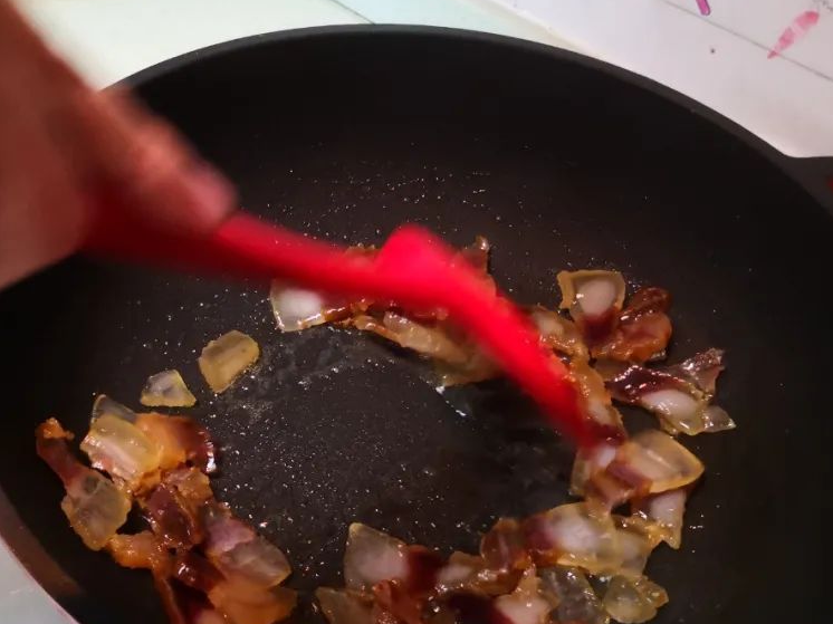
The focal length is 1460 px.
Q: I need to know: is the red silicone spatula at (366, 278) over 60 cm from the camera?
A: No
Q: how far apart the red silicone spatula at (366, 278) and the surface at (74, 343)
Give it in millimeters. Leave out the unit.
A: 97
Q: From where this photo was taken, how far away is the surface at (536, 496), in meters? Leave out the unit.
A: 0.466
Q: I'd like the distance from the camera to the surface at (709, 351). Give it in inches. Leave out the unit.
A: 19.1
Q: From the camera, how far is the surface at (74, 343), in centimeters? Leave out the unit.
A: 46.9
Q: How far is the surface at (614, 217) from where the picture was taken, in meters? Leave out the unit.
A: 0.504
